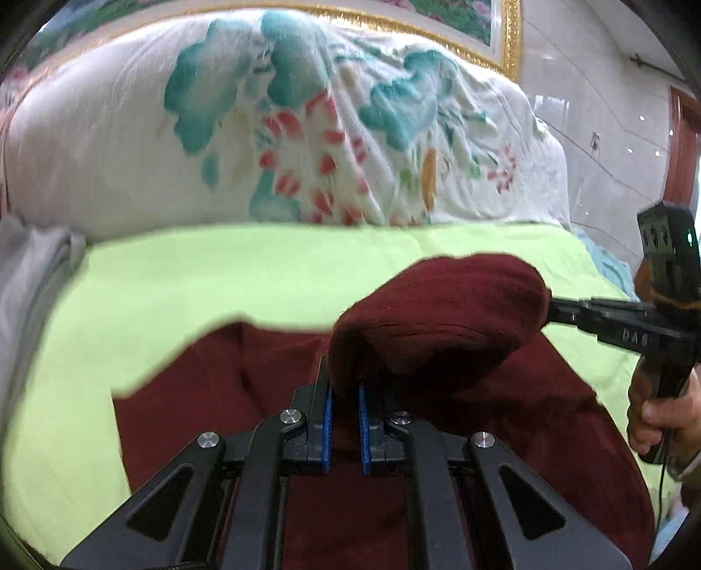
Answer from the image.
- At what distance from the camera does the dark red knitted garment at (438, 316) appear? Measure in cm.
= 8.9
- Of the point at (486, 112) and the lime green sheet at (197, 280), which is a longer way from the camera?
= point at (486, 112)
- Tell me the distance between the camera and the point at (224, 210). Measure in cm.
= 36.5
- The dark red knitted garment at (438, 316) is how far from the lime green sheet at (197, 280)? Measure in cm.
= 30.1
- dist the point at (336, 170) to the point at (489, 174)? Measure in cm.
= 34.6
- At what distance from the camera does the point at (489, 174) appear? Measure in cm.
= 48.0
